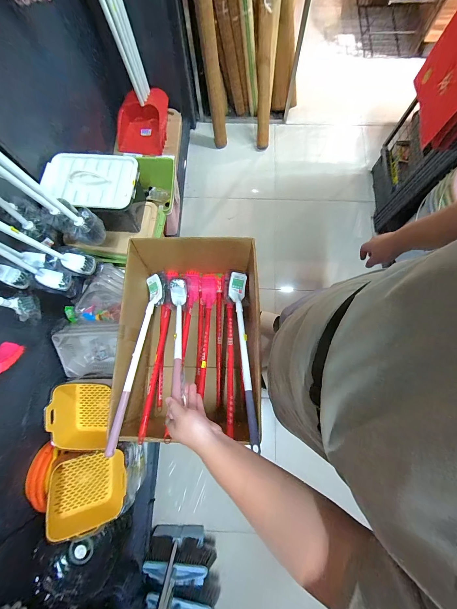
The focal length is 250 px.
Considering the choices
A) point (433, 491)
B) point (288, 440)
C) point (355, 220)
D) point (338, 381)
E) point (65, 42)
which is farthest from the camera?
point (355, 220)

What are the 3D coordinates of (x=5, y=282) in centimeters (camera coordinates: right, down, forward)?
(-67.8, -6.6, 76.9)

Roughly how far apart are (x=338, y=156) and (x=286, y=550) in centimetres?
222.4

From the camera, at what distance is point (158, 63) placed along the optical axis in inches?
57.04

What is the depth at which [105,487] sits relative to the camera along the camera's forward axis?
964 mm

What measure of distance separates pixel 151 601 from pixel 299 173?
237.3cm

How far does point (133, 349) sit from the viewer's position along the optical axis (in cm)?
75.2

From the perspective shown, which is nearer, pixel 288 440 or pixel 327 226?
pixel 288 440

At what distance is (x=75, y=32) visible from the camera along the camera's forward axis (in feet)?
3.809

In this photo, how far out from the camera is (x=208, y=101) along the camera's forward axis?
1.717m

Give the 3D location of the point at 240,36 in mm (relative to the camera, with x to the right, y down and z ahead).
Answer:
(68, -1487, 1404)

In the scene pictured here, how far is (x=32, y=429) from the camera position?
1.048 meters

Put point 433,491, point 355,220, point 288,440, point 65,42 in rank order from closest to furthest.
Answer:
1. point 433,491
2. point 288,440
3. point 65,42
4. point 355,220

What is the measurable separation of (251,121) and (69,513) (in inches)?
94.07

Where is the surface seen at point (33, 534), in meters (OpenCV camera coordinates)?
(-0.691, 0.813, 0.897)

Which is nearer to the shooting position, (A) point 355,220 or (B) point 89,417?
(B) point 89,417

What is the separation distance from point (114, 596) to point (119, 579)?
4.7 cm

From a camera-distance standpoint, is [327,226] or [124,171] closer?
[124,171]

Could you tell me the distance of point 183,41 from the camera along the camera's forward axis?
1.401 meters

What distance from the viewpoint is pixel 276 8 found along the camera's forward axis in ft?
4.392

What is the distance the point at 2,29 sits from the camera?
113.0 cm

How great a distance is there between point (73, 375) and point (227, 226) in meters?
1.180

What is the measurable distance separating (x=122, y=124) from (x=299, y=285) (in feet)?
4.722
